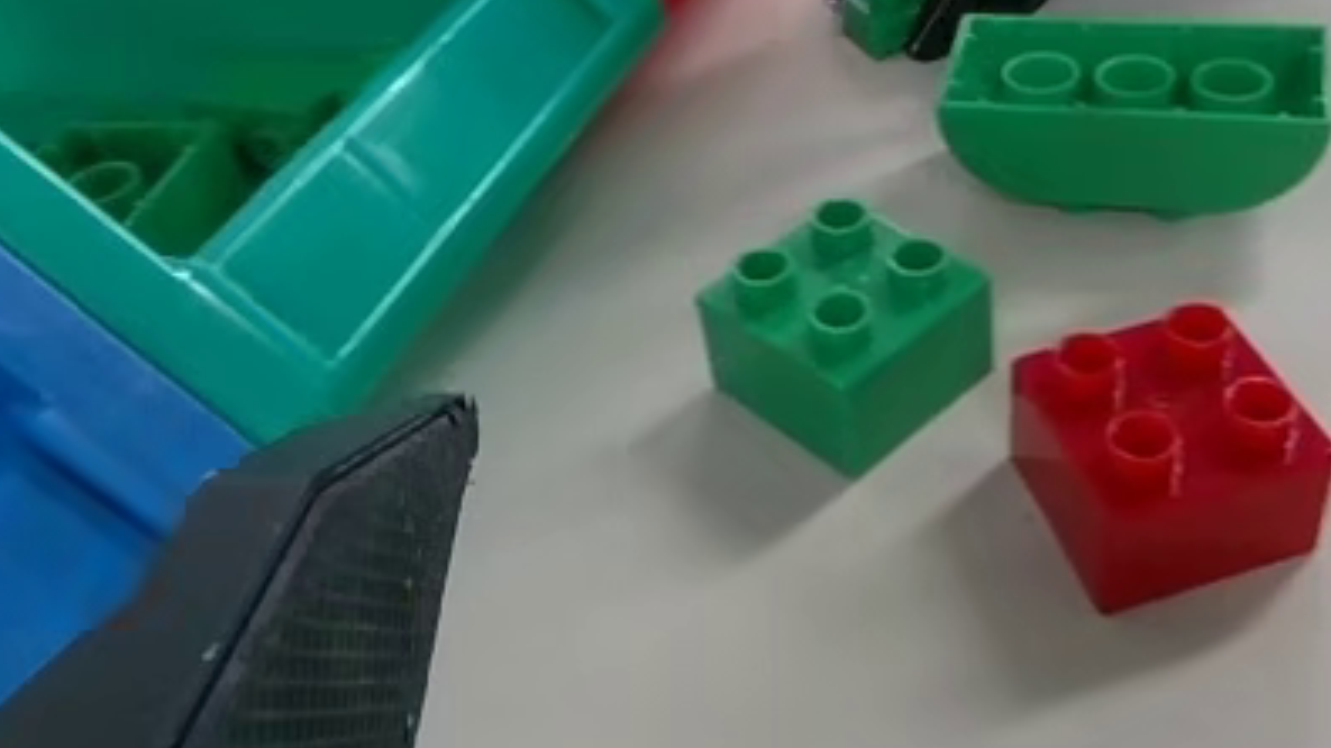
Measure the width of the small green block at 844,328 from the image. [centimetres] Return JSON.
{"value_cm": 3.8}
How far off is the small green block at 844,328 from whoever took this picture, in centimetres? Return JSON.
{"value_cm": 19.7}
